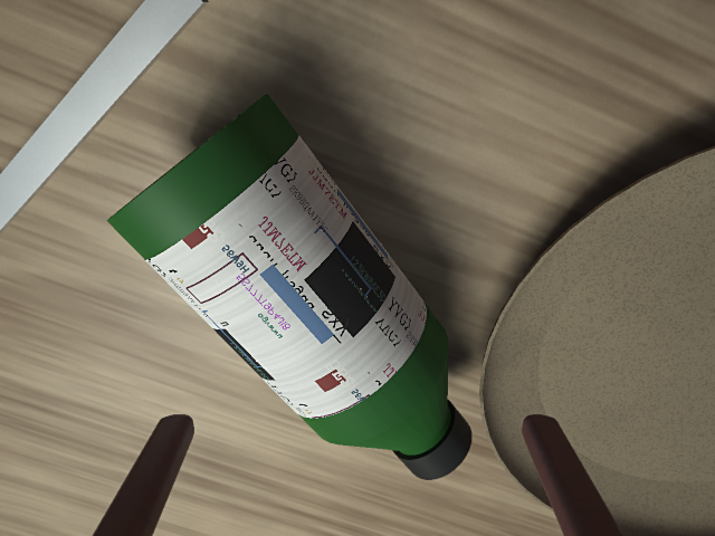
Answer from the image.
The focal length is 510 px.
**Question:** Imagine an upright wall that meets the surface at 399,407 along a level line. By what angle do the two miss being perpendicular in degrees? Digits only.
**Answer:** 26

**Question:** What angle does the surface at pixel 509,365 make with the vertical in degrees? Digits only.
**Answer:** 69

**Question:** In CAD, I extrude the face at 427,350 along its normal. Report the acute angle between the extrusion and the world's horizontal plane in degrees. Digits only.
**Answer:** 26

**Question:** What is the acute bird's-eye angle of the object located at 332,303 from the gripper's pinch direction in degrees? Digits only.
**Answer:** 55

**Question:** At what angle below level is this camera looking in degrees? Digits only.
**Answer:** 60

